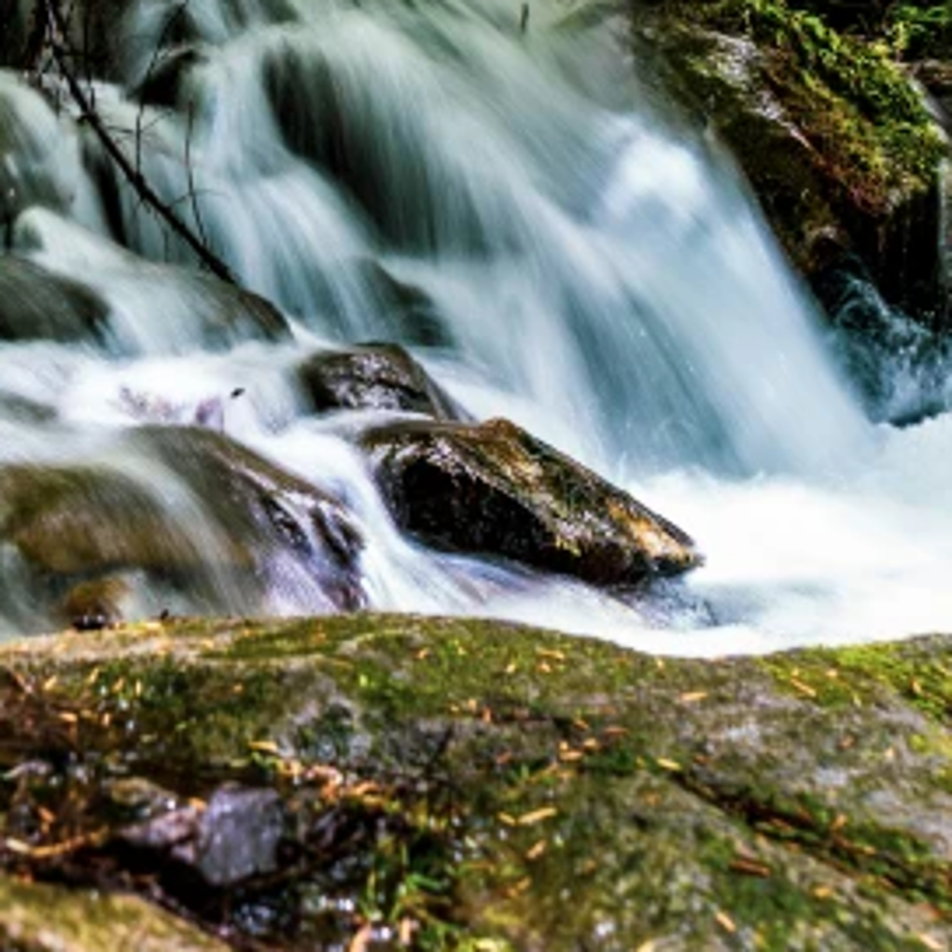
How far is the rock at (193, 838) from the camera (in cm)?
194.4
